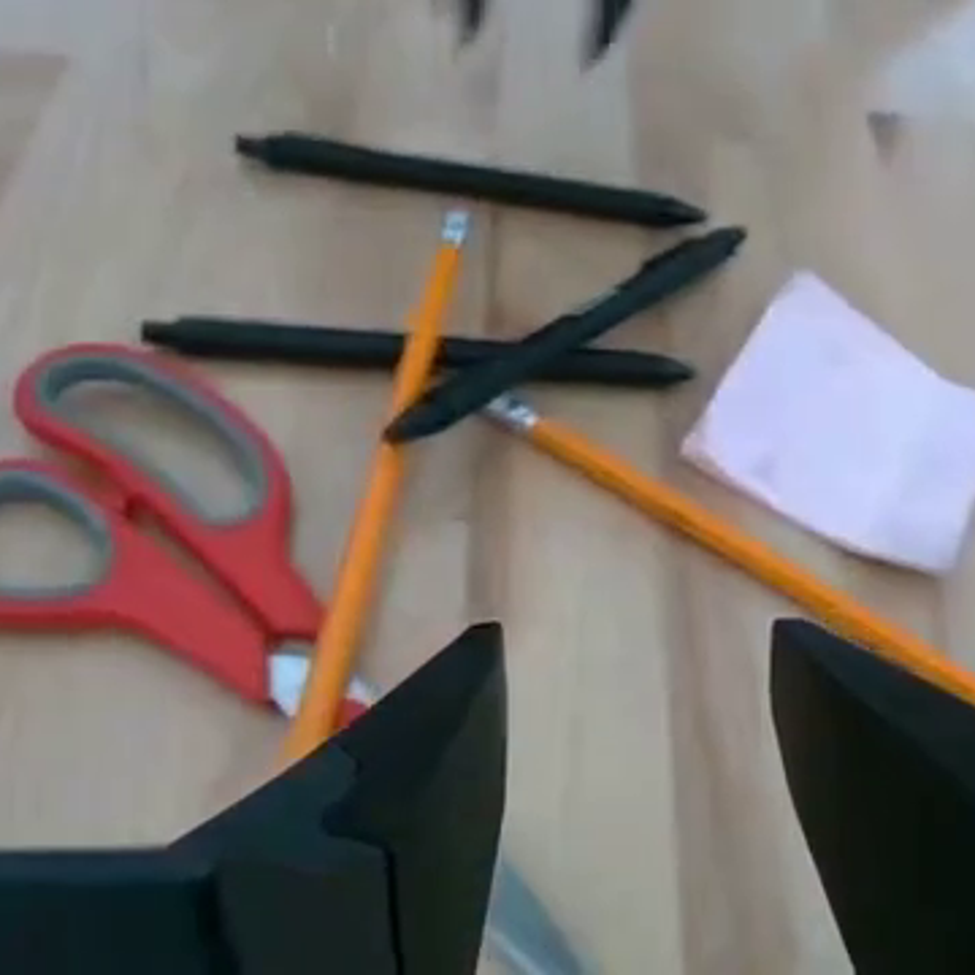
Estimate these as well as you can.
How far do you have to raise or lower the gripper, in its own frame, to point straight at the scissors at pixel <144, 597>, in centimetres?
down: 2.6
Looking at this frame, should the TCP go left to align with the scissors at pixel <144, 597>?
Yes.
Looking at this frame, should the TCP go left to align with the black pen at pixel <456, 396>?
Yes.
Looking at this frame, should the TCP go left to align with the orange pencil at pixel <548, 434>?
Yes.
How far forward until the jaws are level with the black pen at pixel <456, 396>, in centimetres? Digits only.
10.5
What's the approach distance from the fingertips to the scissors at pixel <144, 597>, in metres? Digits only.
0.066
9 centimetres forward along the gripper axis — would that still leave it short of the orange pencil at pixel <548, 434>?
Yes.
